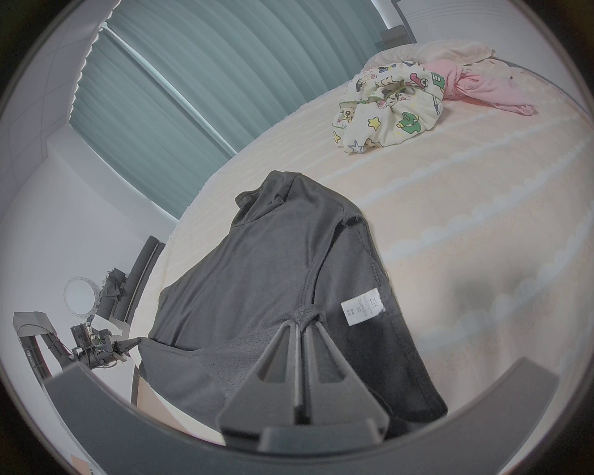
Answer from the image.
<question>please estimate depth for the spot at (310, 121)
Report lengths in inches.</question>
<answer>Roughly 20.8 inches.</answer>
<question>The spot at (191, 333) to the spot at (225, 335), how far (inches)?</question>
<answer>Best guess: 4.3 inches.</answer>
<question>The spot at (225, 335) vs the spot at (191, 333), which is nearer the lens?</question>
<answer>the spot at (225, 335)</answer>
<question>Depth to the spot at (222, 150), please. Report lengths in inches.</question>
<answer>58.3 inches or so.</answer>
